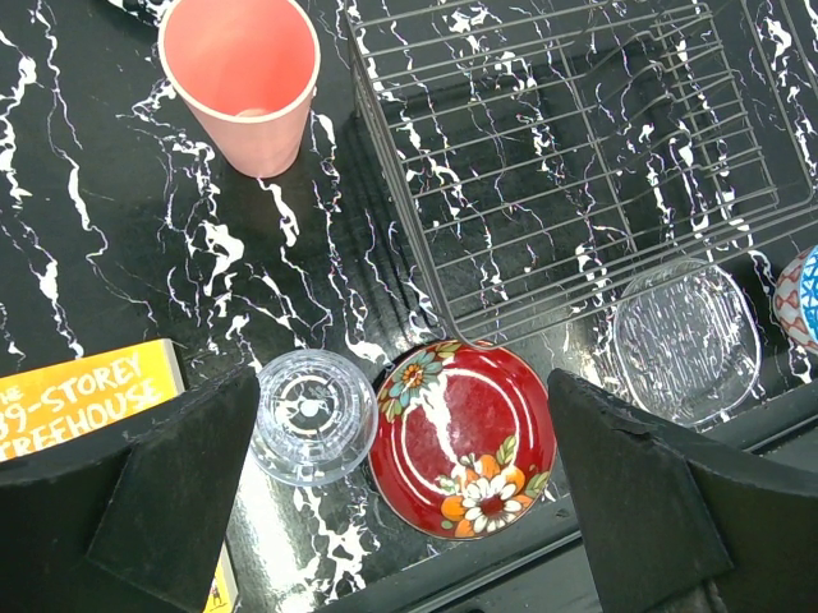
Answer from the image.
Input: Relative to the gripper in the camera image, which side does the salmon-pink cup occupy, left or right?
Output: Left.
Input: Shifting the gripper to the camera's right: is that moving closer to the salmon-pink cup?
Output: No.
